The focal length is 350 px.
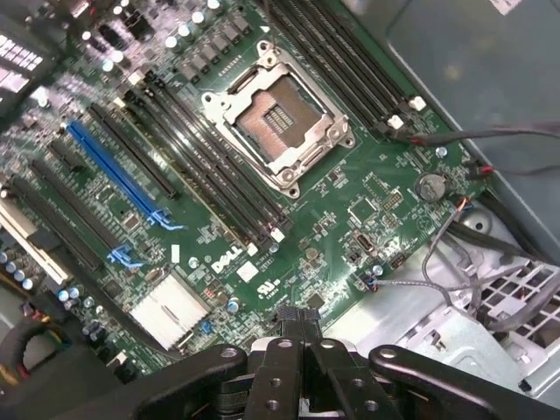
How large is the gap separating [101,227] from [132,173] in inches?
1.87

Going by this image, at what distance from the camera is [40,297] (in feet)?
0.84

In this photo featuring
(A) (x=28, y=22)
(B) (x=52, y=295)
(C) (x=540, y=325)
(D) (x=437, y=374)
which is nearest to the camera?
(D) (x=437, y=374)

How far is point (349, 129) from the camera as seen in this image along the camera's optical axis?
256 millimetres

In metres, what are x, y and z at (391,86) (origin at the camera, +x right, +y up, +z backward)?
(0.082, 0.094, -0.250)

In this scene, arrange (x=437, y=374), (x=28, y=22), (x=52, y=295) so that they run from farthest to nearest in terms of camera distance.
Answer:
(x=52, y=295) → (x=28, y=22) → (x=437, y=374)

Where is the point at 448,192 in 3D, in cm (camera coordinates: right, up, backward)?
(12.9, 1.7, -26.2)

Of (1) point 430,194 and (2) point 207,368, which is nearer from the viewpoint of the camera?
(2) point 207,368

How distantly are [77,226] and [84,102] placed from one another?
0.09 m

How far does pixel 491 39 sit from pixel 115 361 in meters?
0.32

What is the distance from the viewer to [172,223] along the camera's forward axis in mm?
261

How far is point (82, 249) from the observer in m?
0.26

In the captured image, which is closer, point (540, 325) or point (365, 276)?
point (540, 325)

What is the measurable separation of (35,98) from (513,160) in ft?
1.14

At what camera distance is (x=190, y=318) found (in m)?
0.26

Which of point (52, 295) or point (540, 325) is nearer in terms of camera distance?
point (540, 325)

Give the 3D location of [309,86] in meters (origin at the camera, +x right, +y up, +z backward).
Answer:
(0.022, 0.095, -0.255)

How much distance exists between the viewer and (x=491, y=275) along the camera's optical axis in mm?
278

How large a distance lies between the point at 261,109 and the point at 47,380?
8.78 inches

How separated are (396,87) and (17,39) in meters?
0.26

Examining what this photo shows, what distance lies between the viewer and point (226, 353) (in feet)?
0.33

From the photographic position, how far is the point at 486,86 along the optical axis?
0.649 ft

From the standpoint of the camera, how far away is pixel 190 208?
0.26 meters
